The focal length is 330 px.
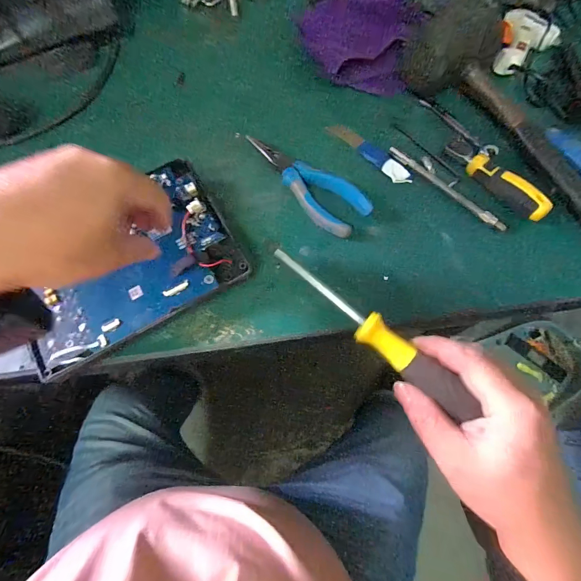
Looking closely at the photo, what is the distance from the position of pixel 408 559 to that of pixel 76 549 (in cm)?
38.8

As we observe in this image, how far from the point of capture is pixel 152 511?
31.5cm

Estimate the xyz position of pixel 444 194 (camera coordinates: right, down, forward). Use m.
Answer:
(0.160, -0.099, 0.342)

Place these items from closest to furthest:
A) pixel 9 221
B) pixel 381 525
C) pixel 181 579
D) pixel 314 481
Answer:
pixel 9 221
pixel 181 579
pixel 381 525
pixel 314 481

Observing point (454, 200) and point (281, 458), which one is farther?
point (281, 458)

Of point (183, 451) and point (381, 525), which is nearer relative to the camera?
point (381, 525)

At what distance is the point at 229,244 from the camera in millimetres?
299

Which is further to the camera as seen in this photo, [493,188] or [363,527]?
[363,527]

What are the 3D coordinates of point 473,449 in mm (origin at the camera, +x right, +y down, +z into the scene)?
(108, 94, 195)

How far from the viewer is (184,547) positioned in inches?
10.66

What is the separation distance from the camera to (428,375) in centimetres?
22.4

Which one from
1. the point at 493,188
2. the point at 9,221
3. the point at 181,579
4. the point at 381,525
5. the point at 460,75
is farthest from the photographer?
the point at 381,525

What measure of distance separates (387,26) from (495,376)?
40.0 centimetres

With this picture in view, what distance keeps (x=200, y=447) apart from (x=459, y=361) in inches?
17.74

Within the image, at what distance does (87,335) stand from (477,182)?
15.37 inches

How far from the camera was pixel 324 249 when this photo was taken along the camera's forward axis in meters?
0.320

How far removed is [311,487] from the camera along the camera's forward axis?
498 millimetres

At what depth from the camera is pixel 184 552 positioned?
10.48 inches

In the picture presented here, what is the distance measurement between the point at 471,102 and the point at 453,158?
7.5 centimetres

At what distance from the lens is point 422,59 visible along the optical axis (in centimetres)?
36.8

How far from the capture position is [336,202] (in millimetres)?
328

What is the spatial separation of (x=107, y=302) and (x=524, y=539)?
1.064ft

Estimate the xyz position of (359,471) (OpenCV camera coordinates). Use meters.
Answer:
(0.102, 0.268, 0.491)
